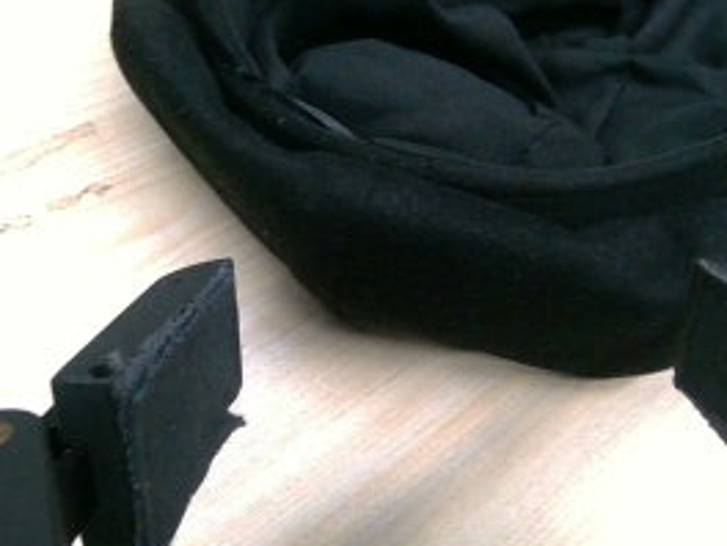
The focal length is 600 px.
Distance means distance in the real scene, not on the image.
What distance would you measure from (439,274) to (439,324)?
16 millimetres

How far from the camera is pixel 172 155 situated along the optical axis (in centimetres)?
20.0

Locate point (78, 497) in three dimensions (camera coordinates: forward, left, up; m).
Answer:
(0.068, 0.031, -0.024)

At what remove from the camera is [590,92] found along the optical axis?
0.624 feet

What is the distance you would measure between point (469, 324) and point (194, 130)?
3.23 inches

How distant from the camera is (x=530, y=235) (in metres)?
0.131

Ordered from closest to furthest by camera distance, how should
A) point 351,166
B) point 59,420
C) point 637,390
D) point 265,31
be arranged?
point 59,420, point 351,166, point 637,390, point 265,31

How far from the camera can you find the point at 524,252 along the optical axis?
0.130 meters

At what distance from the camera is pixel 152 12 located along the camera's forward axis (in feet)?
0.558

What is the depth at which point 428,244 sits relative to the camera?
0.132 m

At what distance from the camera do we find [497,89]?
0.525ft

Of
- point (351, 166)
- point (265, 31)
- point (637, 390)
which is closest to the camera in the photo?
point (351, 166)

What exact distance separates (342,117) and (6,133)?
0.118m

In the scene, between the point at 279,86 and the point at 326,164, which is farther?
the point at 279,86

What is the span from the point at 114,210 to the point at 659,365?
16.2cm

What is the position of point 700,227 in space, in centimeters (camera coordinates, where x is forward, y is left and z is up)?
(14.6, -8.6, 1.2)

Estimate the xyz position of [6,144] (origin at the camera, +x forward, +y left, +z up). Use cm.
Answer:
(19.9, 11.4, 4.1)

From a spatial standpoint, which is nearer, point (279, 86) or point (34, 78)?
point (279, 86)

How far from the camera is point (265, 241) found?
160 millimetres

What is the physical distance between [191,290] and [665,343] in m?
0.114

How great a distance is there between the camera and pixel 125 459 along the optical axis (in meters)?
0.069

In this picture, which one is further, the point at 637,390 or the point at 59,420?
the point at 637,390

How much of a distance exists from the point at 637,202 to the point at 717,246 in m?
0.023
